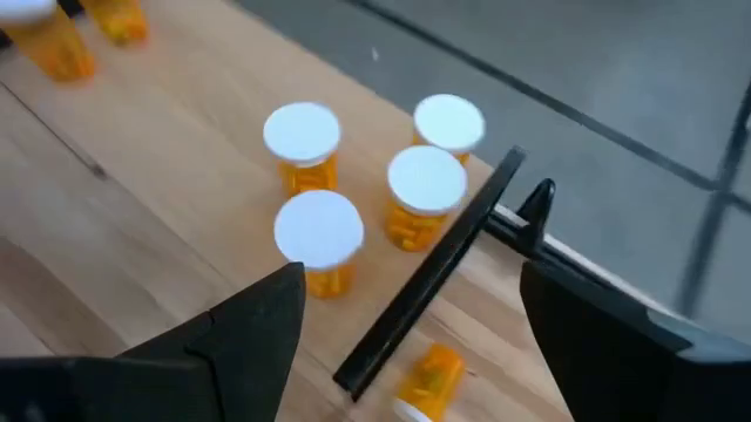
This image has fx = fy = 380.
With scissors working down from the picture's top, which of the bottle seen at (38,25) or the white cap seen at (319,229) do they reach first?
Options: the bottle | the white cap
-> the bottle
If the white cap seen at (319,229) got shoved toward the bottle seen at (38,25), would it move to the right from the camera's view?
Options: no | yes
-> no
Which gripper side, left or right, should face the white cap seen at (319,229) for a sideways push, as the camera sees it?
Options: right | left
-> left
To measure how far the bottle seen at (38,25) is from the gripper, holding the tape's zero end at the gripper, which way would the tape run as seen from the camera, left or right?
Options: right | left
-> left
